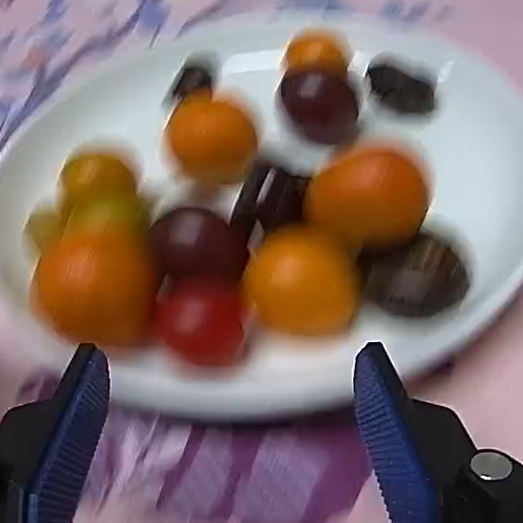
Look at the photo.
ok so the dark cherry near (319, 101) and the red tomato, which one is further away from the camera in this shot the dark cherry
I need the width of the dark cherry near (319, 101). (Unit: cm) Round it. 4 centimeters
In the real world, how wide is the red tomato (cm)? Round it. 3 centimeters
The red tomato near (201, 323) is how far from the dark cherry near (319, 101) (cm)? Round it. 13 centimeters
